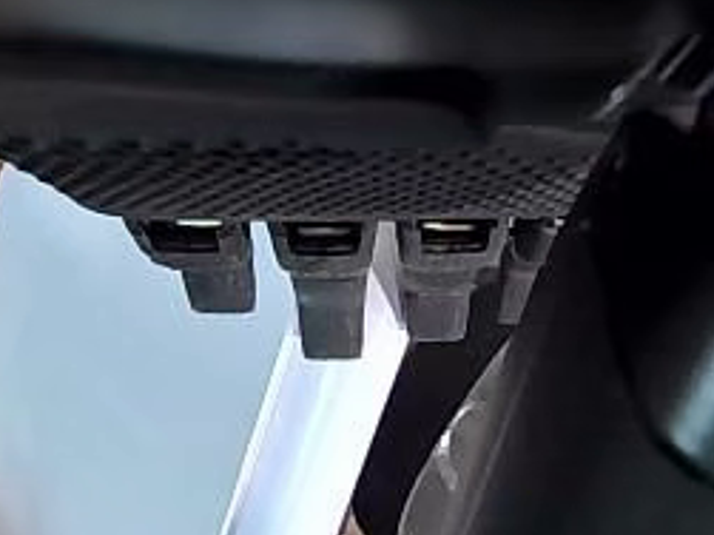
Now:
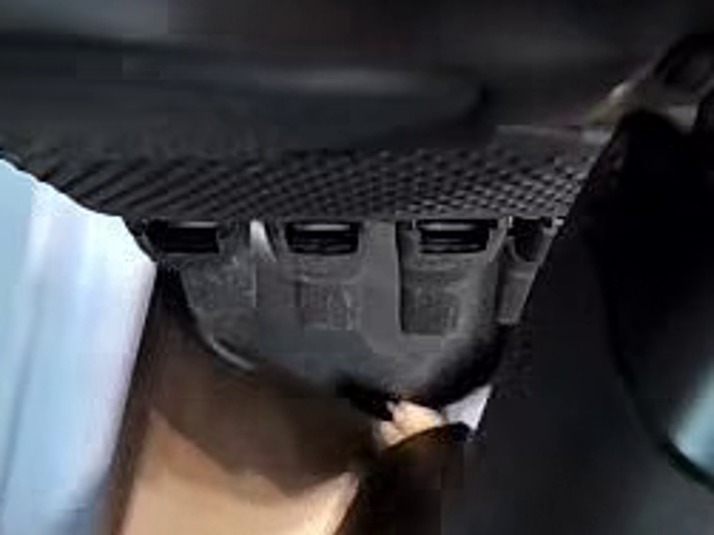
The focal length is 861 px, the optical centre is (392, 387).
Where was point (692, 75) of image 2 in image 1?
on the gripper
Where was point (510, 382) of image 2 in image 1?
on the gripper
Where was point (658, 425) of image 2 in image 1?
on the gripper
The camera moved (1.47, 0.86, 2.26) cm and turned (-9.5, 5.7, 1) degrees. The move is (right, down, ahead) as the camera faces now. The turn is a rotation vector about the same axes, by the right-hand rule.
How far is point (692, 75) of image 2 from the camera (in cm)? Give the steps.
Match in image 1: it moves with the camera, so can't triangulate
Depth: about 5.6 cm
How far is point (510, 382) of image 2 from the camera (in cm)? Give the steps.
Match in image 1: it moves with the camera, so can't triangulate
Depth: about 6.8 cm
